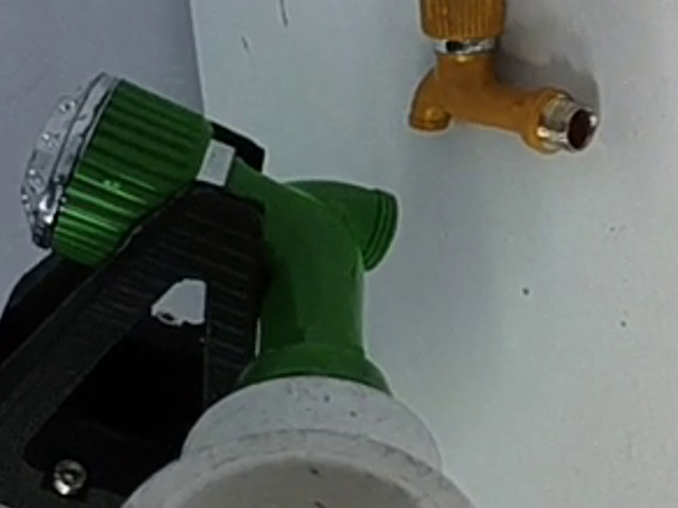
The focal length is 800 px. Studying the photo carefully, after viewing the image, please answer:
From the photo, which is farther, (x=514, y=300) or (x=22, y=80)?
(x=22, y=80)

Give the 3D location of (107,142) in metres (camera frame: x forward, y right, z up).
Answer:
(0.143, -0.043, 0.020)

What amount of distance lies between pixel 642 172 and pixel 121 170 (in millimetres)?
226

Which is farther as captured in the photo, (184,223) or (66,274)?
(66,274)

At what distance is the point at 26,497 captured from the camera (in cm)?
14.4

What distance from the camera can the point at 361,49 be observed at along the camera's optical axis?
449 millimetres

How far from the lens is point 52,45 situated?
60.4 cm

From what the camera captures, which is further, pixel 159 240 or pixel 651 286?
pixel 651 286

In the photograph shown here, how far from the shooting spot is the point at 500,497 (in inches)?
16.06

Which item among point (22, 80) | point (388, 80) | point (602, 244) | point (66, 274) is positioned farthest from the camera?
point (22, 80)

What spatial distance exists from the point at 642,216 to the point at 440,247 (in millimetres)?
132

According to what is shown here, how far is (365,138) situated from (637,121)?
0.193 meters

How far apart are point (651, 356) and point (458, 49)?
0.155 metres

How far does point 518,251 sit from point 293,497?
0.306 m

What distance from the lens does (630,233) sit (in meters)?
0.312

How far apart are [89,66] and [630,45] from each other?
0.463 m

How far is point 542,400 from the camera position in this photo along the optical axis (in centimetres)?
37.1

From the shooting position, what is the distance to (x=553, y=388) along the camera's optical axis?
0.363 m

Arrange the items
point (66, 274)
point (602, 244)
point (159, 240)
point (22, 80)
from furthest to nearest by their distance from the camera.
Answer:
point (22, 80) → point (602, 244) → point (66, 274) → point (159, 240)

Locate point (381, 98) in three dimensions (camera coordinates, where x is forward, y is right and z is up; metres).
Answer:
(0.441, 0.024, 0.087)

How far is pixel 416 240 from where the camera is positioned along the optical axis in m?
0.434

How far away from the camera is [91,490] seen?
14.7cm

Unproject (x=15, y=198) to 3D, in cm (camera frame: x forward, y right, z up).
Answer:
(59.0, -25.3, 4.1)
